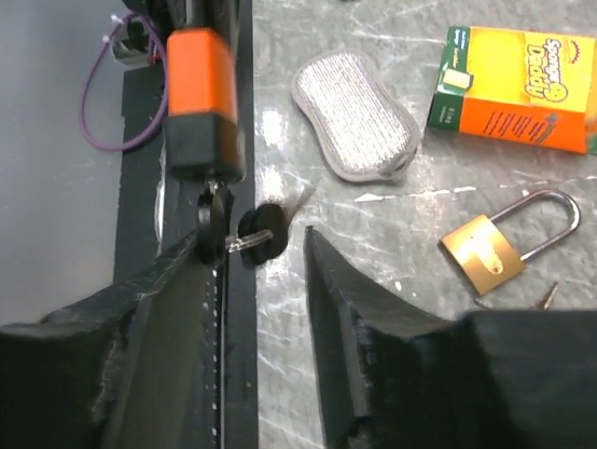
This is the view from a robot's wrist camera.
Question: Now find how far the orange-green box seen at (510, 84) is from the brass padlock seen at (479, 246). I need it in cm. Round it.
Answer: 14 cm

Question: How wide should I open the fingers to get around the brass padlock seen at (479, 246)? I need it in cm. Round it.
Answer: 5 cm

Question: Looking at this photo, what's the depth of the brass padlock seen at (479, 246)? I need it in cm. Round it.
Answer: 36 cm

Question: Determine the length of the brass padlock seen at (479, 246). I need it in cm. Round it.
Answer: 12 cm

